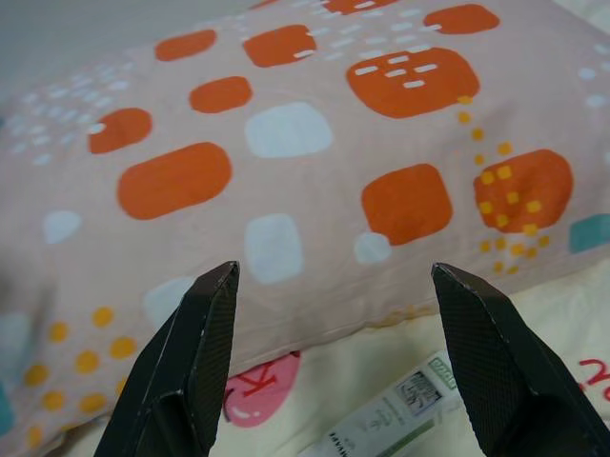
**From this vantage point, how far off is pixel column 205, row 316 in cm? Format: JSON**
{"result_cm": 8.0}

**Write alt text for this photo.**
Two dark gripper fingers reach toward a white item with a printed code, lying on pale fabric beside a patterned cushion.

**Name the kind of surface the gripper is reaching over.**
Pale patterned fabric, like bedding

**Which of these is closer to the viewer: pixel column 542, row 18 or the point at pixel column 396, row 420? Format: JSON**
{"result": "point at pixel column 396, row 420"}

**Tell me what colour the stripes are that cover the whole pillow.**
The pillow isn't covered in stripes; it has a pattern of rounded patches, dots and dashes.

